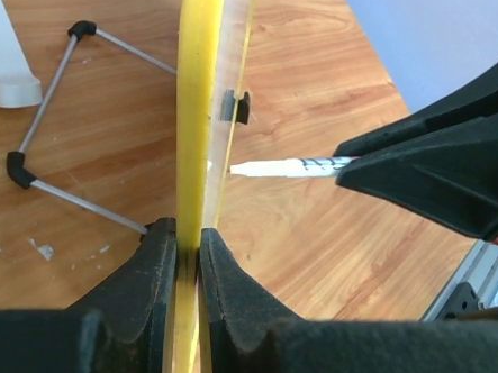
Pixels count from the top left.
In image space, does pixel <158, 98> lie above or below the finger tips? above
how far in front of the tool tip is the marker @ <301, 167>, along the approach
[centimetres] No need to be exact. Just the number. 8
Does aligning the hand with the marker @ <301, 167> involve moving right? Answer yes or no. yes
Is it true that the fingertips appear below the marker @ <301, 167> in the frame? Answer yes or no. yes
